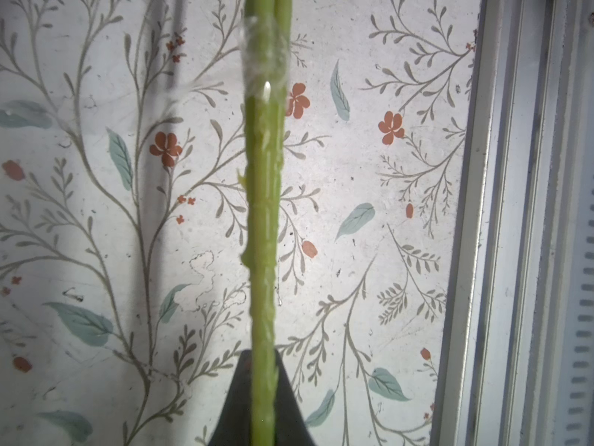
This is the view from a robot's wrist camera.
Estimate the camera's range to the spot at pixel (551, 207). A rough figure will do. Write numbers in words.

twenty centimetres

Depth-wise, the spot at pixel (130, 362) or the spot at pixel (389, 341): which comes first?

the spot at pixel (130, 362)

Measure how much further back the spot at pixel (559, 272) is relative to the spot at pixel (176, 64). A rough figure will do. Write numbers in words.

nine centimetres

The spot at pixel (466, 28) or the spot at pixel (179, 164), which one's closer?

the spot at pixel (179, 164)

